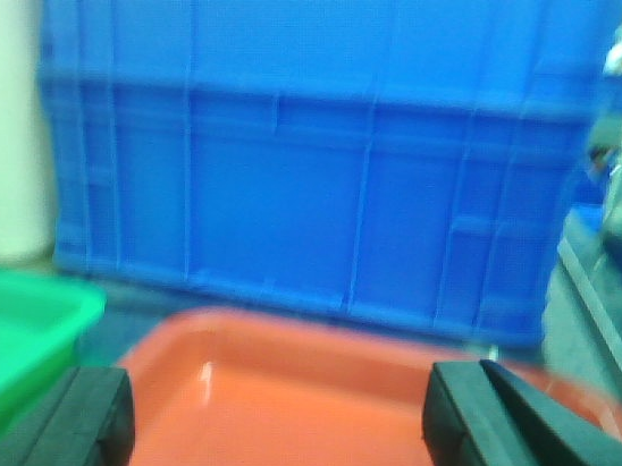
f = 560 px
Would a 20 cm advance of the TCP along its approach vector fall short of the red tray at [292, 420]? Answer yes or no.
no
how far to strafe and how far to raise or lower to aim at the red tray at [292, 420]
Measure in cm. Roughly is fine.
right by 1 and down by 13
